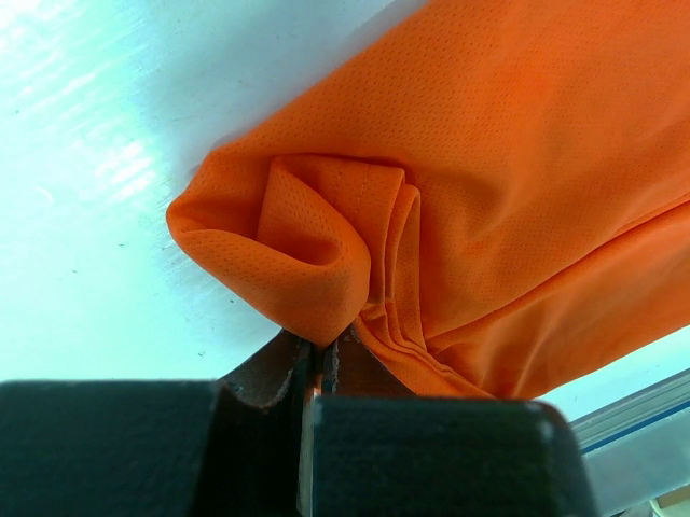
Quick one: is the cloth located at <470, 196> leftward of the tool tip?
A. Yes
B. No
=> B
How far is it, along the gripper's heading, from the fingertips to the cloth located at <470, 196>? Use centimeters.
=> 1.5 cm
